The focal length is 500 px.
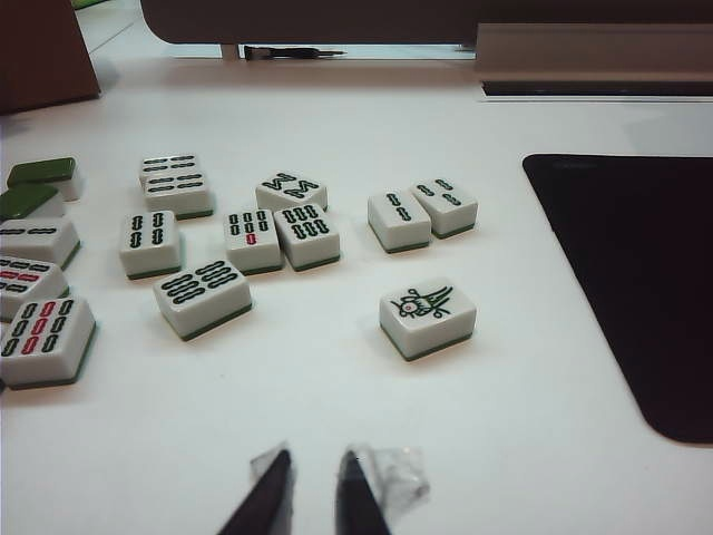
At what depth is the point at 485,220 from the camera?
0.373m

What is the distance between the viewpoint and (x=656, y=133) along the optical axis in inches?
19.44

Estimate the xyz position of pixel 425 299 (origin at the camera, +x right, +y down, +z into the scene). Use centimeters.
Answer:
(3.2, 1.6, 27.1)

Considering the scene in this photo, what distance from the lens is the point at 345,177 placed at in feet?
1.395

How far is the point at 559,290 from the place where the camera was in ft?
1.018

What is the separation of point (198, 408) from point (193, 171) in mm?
208

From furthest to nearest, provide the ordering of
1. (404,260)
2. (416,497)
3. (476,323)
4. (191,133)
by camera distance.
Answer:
(191,133)
(404,260)
(476,323)
(416,497)

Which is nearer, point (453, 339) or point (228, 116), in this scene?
point (453, 339)

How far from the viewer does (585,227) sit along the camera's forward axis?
0.360m

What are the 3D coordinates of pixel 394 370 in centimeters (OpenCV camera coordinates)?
(1.5, 5.2, 26.0)

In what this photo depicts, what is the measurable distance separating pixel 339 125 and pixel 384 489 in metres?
0.385

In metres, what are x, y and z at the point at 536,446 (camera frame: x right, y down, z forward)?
(0.076, 0.079, 0.227)

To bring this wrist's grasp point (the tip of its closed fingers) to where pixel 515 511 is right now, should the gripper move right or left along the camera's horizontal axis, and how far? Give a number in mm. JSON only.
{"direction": "right", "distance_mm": 69}

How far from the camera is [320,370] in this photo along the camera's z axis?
26.0 cm

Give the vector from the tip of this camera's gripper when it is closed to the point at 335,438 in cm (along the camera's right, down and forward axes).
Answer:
(-0.4, 3.9, 13.4)

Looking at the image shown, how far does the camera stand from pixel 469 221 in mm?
358

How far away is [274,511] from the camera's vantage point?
0.079 metres

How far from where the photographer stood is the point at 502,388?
0.826 ft

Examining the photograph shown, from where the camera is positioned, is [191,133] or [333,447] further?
[191,133]

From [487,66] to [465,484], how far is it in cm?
56.4

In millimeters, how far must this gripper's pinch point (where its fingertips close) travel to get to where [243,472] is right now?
138

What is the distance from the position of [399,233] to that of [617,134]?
0.958 feet

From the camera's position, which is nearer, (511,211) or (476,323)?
(476,323)

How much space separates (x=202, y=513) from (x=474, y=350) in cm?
15.1

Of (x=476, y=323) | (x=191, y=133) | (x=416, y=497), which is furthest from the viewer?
(x=191, y=133)

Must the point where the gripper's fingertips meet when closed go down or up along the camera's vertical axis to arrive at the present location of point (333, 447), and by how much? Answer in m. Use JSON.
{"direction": "down", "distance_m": 0.042}

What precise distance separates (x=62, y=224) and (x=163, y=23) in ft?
1.449
